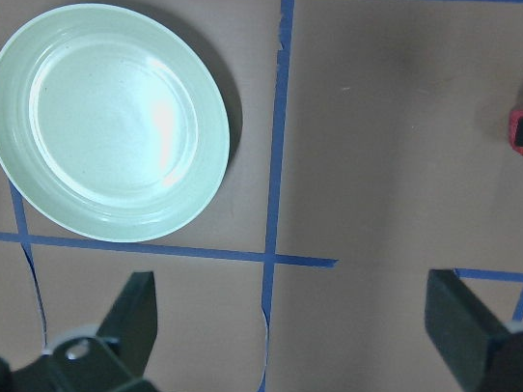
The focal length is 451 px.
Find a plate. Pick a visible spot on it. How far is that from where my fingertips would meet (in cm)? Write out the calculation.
Where the fingertips would meet: pixel (289, 281), depth: about 15.9 cm
Plate: pixel (107, 121), depth: about 37.8 cm
Forward = object depth - fingertip depth = 37.8 - 15.9 = 21.9 cm
Right of the fingertips: about -13.7 cm
Down from the fingertips: about -8.1 cm
Distance = sqrt(forward^2 + right^2 + down^2) = sqrt(21.9^2 + (-13.7)^2 + (-8.1)^2) = 27.1 cm
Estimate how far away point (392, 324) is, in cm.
44.3
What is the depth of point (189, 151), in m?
0.378
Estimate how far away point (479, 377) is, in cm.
10.6
